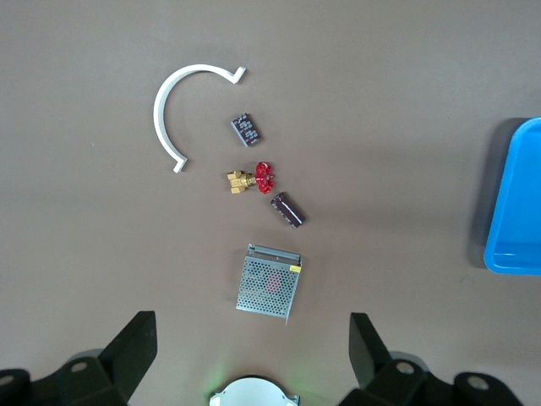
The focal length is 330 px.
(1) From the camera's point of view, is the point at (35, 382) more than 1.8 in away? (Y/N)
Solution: Y
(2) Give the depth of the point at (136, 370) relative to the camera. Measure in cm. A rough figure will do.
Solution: 13
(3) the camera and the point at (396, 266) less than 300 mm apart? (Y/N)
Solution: N
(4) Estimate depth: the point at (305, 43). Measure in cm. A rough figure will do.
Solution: 50
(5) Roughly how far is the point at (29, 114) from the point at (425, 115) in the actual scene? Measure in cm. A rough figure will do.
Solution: 66
